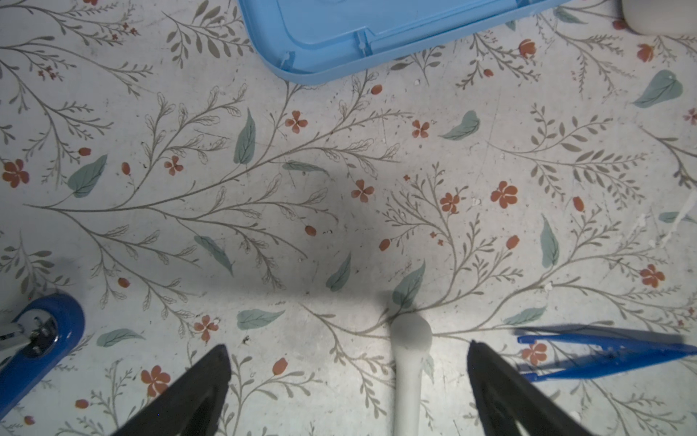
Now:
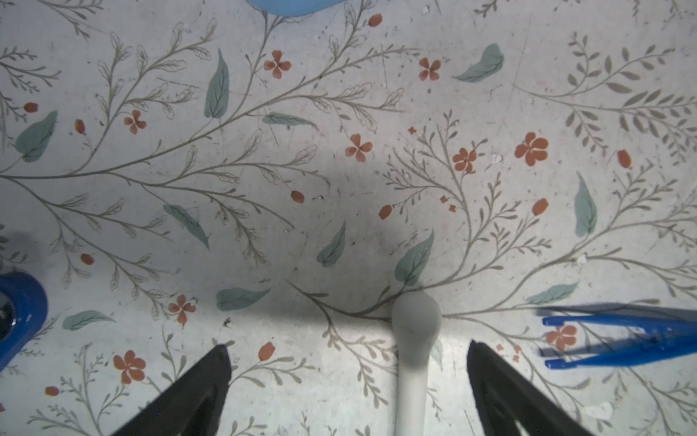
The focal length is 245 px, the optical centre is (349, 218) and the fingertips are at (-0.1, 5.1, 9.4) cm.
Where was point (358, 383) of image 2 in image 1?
[361, 395]
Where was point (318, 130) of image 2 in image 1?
[329, 176]
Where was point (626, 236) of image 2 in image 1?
[583, 267]
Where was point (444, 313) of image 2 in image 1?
[434, 332]
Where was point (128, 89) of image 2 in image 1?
[169, 138]
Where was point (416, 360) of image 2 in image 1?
[412, 373]
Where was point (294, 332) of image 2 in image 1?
[305, 349]
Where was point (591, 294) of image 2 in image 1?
[557, 316]
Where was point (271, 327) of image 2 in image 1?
[285, 344]
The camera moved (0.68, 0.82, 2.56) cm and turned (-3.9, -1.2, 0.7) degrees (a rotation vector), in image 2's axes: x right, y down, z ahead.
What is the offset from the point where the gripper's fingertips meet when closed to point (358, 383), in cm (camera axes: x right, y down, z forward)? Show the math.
Match in image 1: (361, 395)
Lens distortion: small, but non-square pixels can throw off triangulation
Depth by eye ≈ 13.8 cm
Right of the camera ≈ 0.5 cm
Down from the camera ≈ 8.7 cm
Offset = (right, down, depth) - fingertips = (0.5, 8.7, 13.8) - (-0.1, 5.1, 9.4) = (0.6, 3.6, 4.4) cm
Would the fingertips close on that exact spot? no
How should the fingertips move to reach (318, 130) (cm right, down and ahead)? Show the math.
Match in image 1: (329, 176)
Lens distortion: small, but non-square pixels can throw off triangulation
Depth by eye ≈ 13.6 cm
Right of the camera ≈ -1.7 cm
Down from the camera ≈ -4.5 cm
Offset = (right, down, depth) - fingertips = (-1.7, -4.5, 13.6) - (-0.1, 5.1, 9.4) = (-1.6, -9.6, 4.2) cm
Would the fingertips close on that exact spot? no
